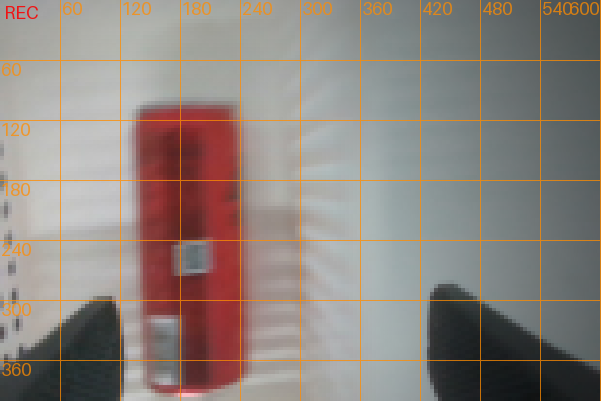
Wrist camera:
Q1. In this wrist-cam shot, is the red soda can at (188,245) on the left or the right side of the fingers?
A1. left

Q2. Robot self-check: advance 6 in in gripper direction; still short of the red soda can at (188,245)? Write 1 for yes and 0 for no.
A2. 0

